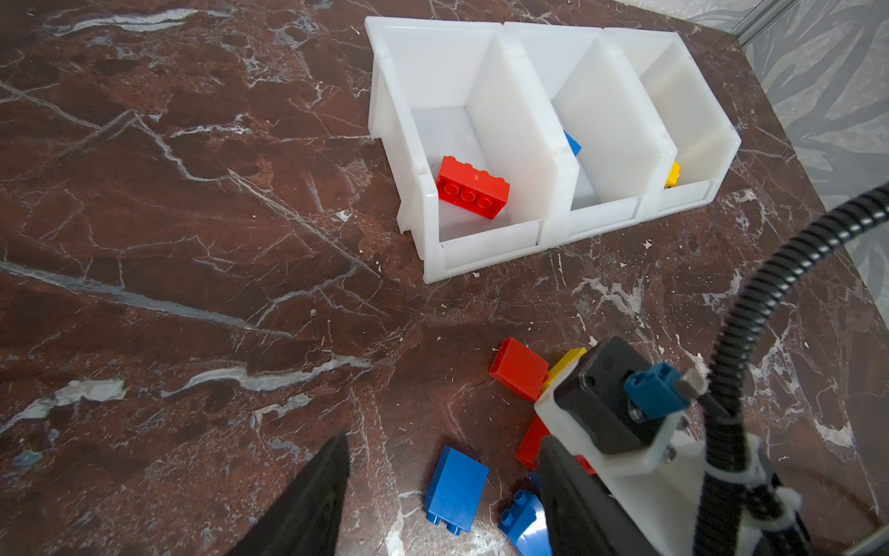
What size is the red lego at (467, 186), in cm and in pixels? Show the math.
Physical size ≈ 6.3 cm
Edges: (438, 175), (506, 202)
Size in the image = √((506 - 438)² + (202 - 175)²) = 73 px
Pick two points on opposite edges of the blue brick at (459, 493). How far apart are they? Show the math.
Physical size ≈ 3.5 cm
Edges: (431, 482), (479, 501)
Size in the image = √((479 - 431)² + (501 - 482)²) = 52 px
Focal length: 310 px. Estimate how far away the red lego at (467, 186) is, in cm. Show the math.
Depth = focal length × physical size / size in the image = 310 × 6.3 / 73 = 26.8 cm
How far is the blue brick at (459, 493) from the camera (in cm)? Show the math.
Depth = focal length × physical size / size in the image = 310 × 3.5 / 52 = 20.9 cm
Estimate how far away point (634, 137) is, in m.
0.299
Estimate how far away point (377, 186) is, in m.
0.279
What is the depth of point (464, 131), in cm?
32.3
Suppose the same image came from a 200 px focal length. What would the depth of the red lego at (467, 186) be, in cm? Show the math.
Depth = focal length × physical size / size in the image = 200 × 6.3 / 73 = 17.3 cm
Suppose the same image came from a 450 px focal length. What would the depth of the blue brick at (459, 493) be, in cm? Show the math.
Depth = focal length × physical size / size in the image = 450 × 3.5 / 52 = 30.3 cm
